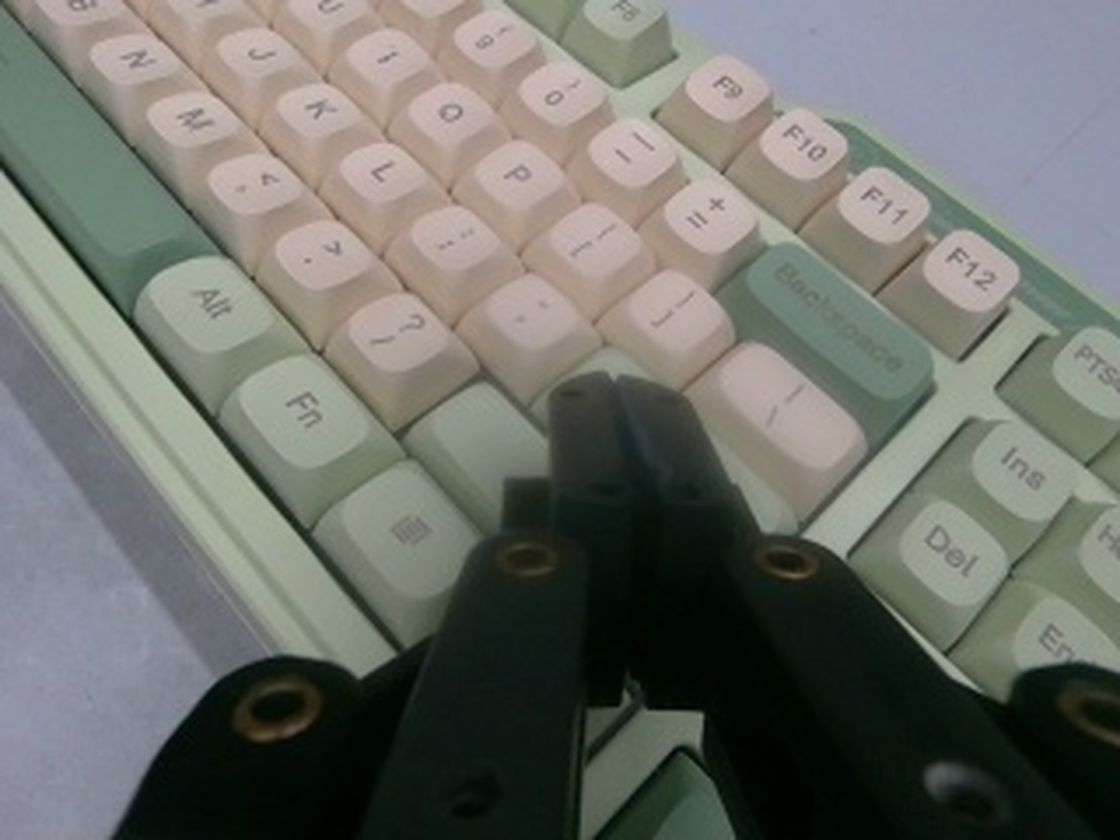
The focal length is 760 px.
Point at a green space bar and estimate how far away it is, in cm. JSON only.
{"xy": [131, 232], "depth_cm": 11.8}
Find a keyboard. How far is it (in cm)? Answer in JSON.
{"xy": [330, 218], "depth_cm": 12.8}
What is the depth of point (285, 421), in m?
0.106
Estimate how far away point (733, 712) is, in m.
0.072
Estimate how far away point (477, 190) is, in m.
0.134
